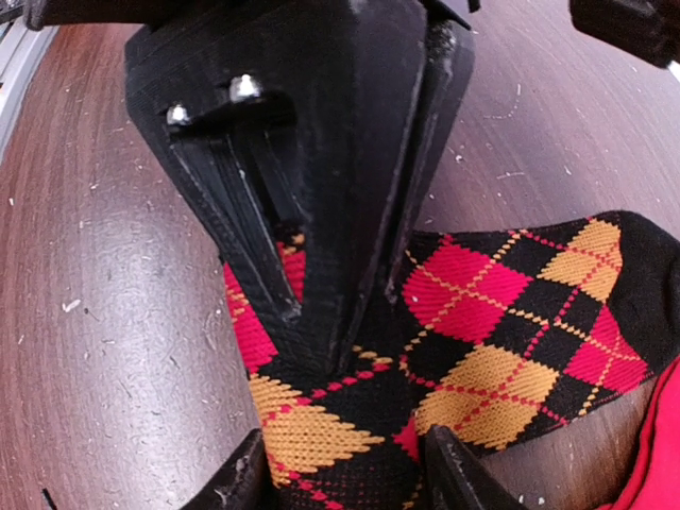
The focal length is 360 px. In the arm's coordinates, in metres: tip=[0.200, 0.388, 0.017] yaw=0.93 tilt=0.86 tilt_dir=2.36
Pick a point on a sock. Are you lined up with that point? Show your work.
Sock: pixel (517, 329)
Where the gripper would land, going straight down: (350, 446)
Gap right in the picture: about 0.058 m
Gap up in the picture: about 0.033 m
Picture right, in the arm's axes = (cos(yaw), sin(yaw)) = (cos(0.93), sin(0.93)) = (0.598, 0.802)
Picture up, in the arm's axes = (-sin(yaw), cos(yaw)) = (-0.802, 0.598)
Move = gap right * picture right + gap up * picture up = 0.058 * (0.598, 0.802) + 0.033 * (-0.802, 0.598) = (0.008, 0.066) m
Goal = tip + move = (0.200, 0.388) + (0.008, 0.066) = (0.208, 0.454) m
Length of the move = sqrt(0.008^2 + 0.066^2) = 0.066 m
Lined up (within 0.02 m)? 0.066 >= 0.02, so no
